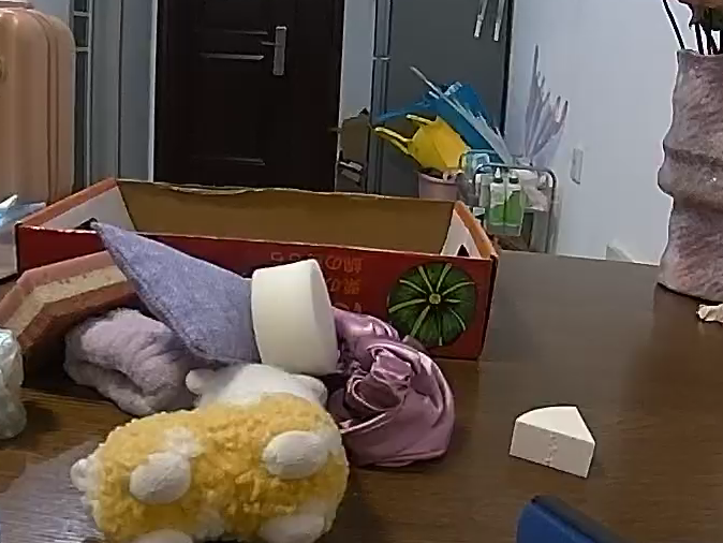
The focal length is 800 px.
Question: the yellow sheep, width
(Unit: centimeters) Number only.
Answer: 10.4

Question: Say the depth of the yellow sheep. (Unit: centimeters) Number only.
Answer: 29.1

